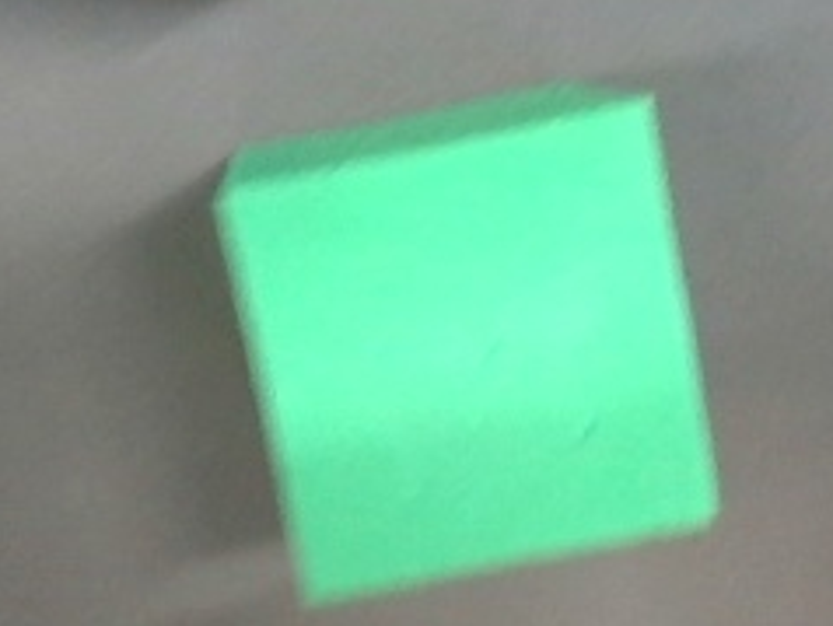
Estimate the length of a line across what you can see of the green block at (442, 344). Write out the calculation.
Physical size ≈ 6.1 cm
Endpoints: (257, 381), (683, 297)
Apparent size = sqrt((683 - 257)^2 + (381 - 297)^2) = 434 px
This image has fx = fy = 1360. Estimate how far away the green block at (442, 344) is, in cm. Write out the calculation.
Depth = focal length * physical size / apparent size = 1360 * 6.1 / 434 = 19.1 cm
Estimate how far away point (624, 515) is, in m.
0.20
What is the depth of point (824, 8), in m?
0.24
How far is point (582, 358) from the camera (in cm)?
19.1
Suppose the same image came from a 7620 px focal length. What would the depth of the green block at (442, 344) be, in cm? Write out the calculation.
Depth = focal length * physical size / apparent size = 7620 * 6.1 / 434 = 107.1 cm
